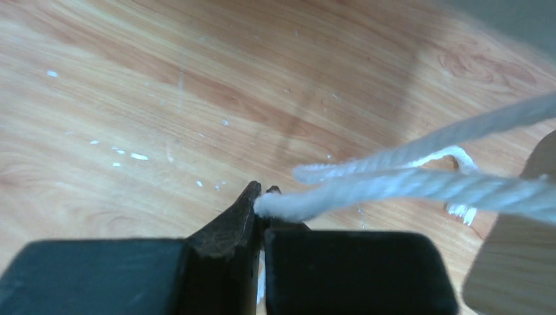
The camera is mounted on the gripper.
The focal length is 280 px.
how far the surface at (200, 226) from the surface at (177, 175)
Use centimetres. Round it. 3 centimetres
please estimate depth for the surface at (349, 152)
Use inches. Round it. 7 inches
